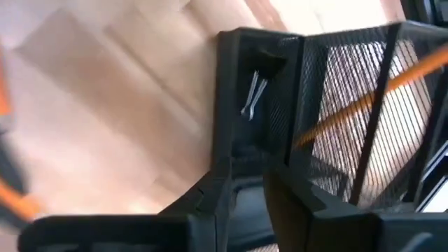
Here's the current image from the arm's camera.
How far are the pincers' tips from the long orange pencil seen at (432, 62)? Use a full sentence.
The Euclidean distance from the gripper fingertips to the long orange pencil seen at (432, 62) is 114 millimetres.

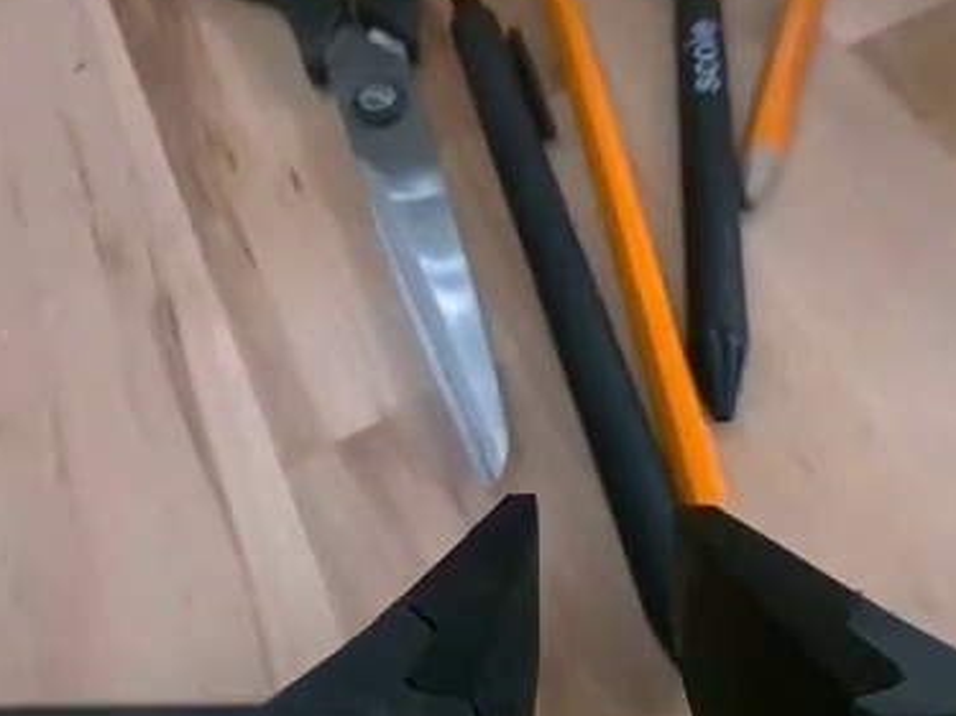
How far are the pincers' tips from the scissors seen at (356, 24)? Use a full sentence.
The Euclidean distance from the gripper fingertips to the scissors seen at (356, 24) is 121 millimetres.

